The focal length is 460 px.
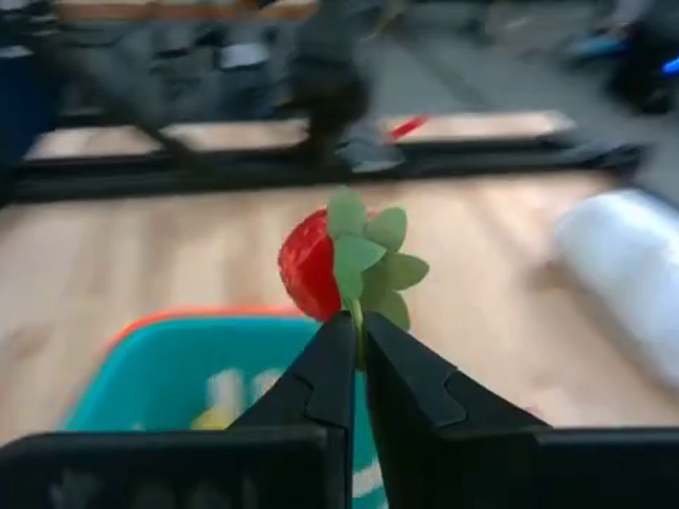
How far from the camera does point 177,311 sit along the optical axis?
15.21 inches

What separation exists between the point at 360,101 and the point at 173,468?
50.5 centimetres

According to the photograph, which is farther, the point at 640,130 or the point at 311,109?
the point at 640,130

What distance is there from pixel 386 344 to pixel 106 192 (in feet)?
1.652

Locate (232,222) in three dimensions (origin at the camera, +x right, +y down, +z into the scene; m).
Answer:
(-0.114, -0.034, 0.490)

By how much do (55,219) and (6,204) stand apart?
64mm

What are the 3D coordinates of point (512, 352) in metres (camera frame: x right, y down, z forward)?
(0.140, 0.080, 0.377)

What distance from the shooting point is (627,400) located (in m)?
0.347

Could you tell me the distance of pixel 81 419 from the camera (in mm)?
198

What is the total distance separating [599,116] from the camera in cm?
317.9

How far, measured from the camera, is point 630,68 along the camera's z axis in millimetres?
3264

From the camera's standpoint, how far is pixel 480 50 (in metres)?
4.007

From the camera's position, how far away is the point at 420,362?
0.078m

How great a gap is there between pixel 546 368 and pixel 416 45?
4115 millimetres

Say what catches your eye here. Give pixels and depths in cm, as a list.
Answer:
- red strawberry (316, 265): 12.8 cm

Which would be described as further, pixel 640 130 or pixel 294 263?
pixel 640 130

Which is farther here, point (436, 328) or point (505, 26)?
point (505, 26)

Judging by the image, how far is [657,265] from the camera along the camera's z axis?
1.216 ft
